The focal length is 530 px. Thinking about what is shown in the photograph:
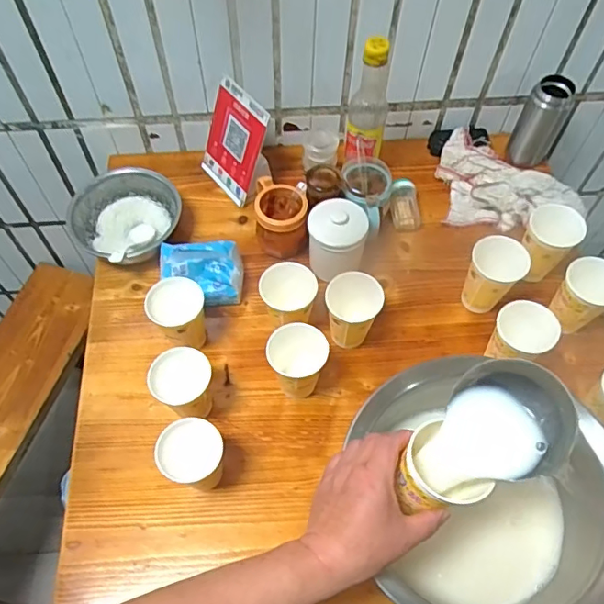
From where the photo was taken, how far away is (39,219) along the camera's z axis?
1.151 meters

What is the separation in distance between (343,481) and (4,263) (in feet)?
3.847

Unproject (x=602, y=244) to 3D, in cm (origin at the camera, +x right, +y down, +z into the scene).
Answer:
(73.5, -13.6, 133.6)

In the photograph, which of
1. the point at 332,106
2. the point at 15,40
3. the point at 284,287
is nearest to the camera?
the point at 284,287

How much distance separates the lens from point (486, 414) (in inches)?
17.17

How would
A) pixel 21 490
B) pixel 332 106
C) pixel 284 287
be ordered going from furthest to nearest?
pixel 21 490 → pixel 332 106 → pixel 284 287

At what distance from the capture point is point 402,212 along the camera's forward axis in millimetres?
902

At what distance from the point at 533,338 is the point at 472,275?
129 mm

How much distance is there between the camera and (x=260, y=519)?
25.86 inches

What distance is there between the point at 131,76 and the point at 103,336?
0.428 m

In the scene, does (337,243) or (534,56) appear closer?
(337,243)

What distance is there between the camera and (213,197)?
0.955 m

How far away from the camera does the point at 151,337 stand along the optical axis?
81.1cm

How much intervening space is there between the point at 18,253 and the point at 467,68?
1046 millimetres

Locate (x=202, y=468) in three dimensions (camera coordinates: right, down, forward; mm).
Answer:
(-116, 193, 592)

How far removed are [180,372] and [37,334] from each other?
65.0 cm

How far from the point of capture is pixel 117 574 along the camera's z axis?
0.617 metres

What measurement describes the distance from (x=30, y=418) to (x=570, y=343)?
1000 millimetres

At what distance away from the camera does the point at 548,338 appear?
685mm

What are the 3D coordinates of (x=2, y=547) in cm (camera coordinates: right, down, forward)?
(-74.6, 61.0, 123.7)

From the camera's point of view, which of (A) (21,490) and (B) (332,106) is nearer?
(B) (332,106)

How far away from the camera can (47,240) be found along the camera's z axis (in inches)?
47.16

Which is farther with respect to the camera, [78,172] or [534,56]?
[78,172]
